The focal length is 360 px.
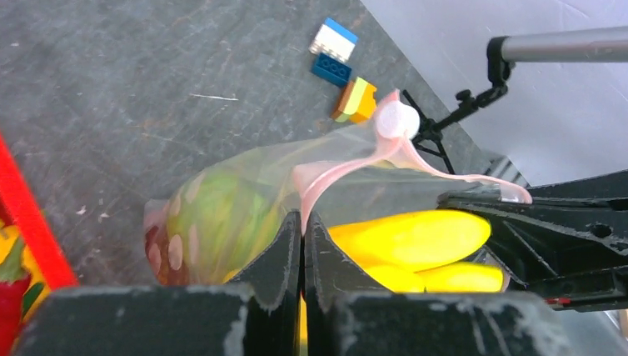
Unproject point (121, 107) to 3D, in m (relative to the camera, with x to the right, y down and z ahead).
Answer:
(-0.258, -0.094, 0.474)

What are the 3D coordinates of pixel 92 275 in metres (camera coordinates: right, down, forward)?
(-0.257, 0.113, 0.412)

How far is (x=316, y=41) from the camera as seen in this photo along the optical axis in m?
0.595

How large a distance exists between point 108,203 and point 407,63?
0.570 m

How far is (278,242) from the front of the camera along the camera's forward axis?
0.105m

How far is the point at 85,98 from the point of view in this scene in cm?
46.0

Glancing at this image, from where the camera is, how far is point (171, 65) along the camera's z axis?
0.517 metres

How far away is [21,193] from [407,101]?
593 mm

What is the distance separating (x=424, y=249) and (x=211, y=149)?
385 mm

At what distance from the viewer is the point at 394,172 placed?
0.205 meters

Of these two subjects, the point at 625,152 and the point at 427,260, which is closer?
the point at 427,260

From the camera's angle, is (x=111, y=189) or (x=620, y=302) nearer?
(x=620, y=302)

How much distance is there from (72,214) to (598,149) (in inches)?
30.98

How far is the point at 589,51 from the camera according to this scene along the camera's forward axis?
1.193 ft

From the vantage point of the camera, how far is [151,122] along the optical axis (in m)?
0.484

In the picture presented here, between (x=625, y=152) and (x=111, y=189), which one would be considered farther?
(x=625, y=152)

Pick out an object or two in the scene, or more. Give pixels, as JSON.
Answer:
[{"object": "zipper", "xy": [341, 172]}]

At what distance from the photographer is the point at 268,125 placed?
1.804 feet
